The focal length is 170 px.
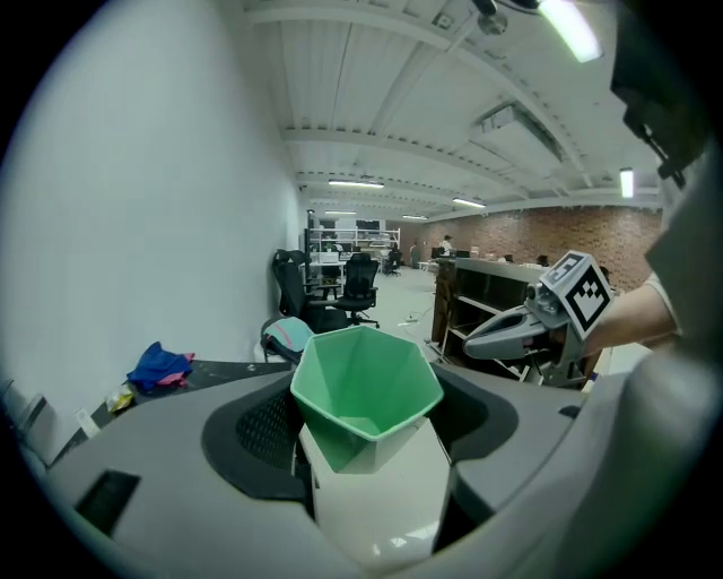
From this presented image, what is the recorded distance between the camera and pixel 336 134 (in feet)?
6.538

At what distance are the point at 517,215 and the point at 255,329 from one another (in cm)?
618.8

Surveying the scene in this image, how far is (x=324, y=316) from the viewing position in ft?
5.724

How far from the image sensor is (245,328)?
1.149 metres

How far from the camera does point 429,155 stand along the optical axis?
95.33 inches

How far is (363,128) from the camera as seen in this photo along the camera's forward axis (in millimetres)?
1937

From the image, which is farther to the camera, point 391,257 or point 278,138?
point 391,257

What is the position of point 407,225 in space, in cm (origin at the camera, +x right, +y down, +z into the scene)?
(149.4, -221.2, 583.7)

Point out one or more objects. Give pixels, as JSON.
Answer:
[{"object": "cup", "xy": [367, 385]}]

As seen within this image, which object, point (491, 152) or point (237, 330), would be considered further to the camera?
point (491, 152)

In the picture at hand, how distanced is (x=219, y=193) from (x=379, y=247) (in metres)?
5.123

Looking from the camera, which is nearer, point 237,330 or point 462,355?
point 237,330

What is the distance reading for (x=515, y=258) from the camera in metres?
3.880

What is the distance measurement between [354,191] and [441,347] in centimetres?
486.8

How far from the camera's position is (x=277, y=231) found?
7.145ft

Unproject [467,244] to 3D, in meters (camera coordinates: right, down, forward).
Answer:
(3.655, -1.529, 5.541)

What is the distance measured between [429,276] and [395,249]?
147.0 cm

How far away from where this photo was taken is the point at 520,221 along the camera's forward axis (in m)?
3.597
